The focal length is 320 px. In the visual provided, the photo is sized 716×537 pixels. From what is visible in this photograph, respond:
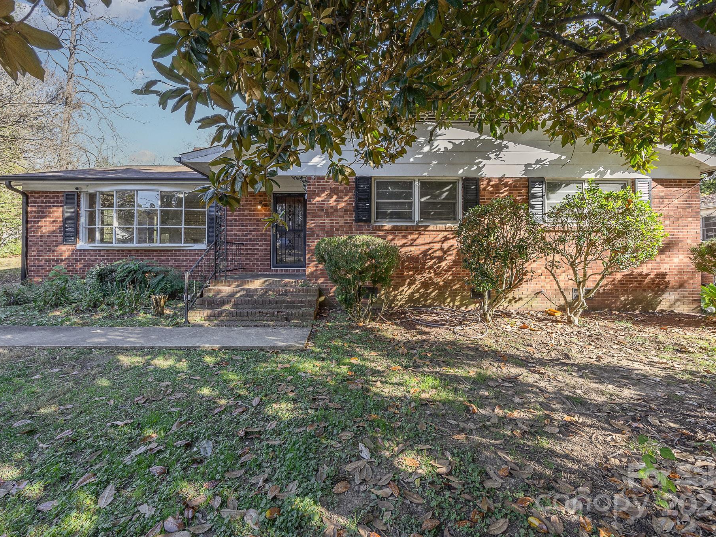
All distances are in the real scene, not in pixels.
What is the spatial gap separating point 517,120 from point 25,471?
7.08 metres

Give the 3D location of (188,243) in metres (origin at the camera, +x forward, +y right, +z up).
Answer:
(9.42, -5.09, 0.74)

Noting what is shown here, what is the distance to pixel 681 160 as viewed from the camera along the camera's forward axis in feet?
23.2

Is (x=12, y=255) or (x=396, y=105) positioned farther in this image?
(x=12, y=255)

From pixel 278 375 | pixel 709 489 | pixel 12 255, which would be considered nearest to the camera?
pixel 709 489

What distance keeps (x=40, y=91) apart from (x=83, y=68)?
7.17 feet

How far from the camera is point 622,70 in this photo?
2.90 m

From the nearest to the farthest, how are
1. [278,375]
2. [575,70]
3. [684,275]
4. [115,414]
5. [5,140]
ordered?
[115,414] → [278,375] → [575,70] → [684,275] → [5,140]

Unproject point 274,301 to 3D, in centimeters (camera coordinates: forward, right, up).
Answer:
(659, -175, -70)

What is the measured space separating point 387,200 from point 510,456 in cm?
601

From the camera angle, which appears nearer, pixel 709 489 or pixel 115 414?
pixel 709 489

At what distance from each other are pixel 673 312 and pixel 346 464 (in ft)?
28.6

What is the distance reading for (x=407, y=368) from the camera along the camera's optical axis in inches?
152

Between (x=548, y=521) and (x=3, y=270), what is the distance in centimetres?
2047

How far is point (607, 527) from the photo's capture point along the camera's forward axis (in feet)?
5.58

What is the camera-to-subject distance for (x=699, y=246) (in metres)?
6.14

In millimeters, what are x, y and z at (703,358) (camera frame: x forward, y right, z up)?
(4268, 4617, -1206)

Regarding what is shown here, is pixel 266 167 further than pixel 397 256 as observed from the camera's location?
No

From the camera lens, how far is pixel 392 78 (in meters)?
2.57

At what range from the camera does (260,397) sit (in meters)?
3.12

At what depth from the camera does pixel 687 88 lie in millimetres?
3477

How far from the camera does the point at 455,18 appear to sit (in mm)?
2749

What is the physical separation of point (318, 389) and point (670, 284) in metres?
8.47
